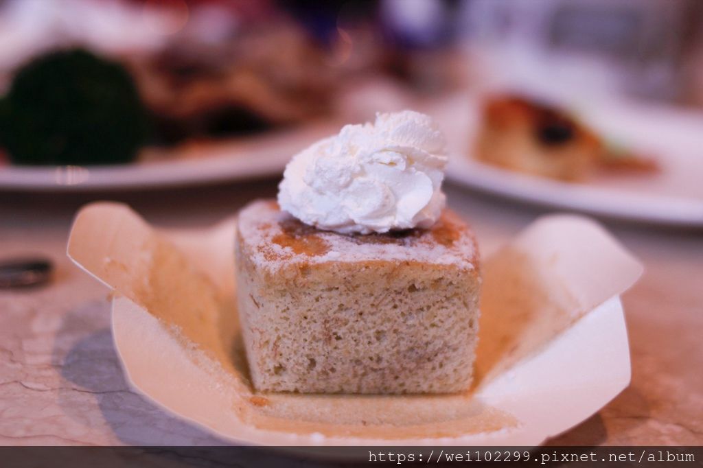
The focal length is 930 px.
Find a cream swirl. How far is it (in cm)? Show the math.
Pixel: (370, 176)
Endpoints: (279, 200), (445, 158)
Apparent size = √((445 - 279)² + (200 - 158)²) = 171 px
True size ≈ 4.3 cm
Depth = focal length · true size / apparent size = 930 · 4.3 / 171 = 23.4 cm
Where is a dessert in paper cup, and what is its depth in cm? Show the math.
Pixel: (367, 309)
Endpoints: (71, 259), (624, 326)
Apparent size = √((624 - 71)² + (326 - 259)²) = 557 px
True size ≈ 13.6 cm
Depth = focal length · true size / apparent size = 930 · 13.6 / 557 = 22.7 cm
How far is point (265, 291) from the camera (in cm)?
21.9
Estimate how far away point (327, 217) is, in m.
0.232
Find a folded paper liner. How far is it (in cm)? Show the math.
Pixel: (515, 350)
Endpoints: (114, 324), (628, 354)
Apparent size = √((628 - 114)² + (354 - 324)²) = 515 px
True size ≈ 12.5 cm
Depth = focal length · true size / apparent size = 930 · 12.5 / 515 = 22.6 cm
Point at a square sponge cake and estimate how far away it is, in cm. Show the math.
Pixel: (355, 305)
Endpoints: (237, 291), (476, 320)
Apparent size = √((476 - 237)² + (320 - 291)²) = 241 px
True size ≈ 5.8 cm
Depth = focal length · true size / apparent size = 930 · 5.8 / 241 = 22.4 cm
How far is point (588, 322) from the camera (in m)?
0.227
